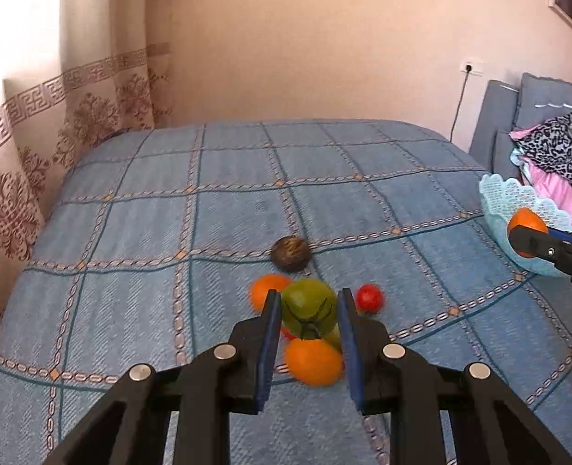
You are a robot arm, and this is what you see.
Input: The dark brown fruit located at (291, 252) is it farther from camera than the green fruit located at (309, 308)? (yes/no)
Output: yes
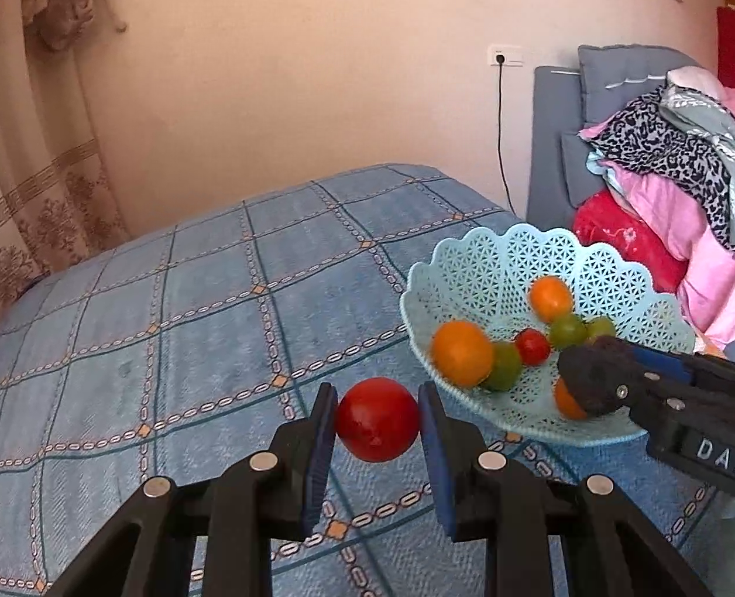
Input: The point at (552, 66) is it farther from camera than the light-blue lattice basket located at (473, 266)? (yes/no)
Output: yes
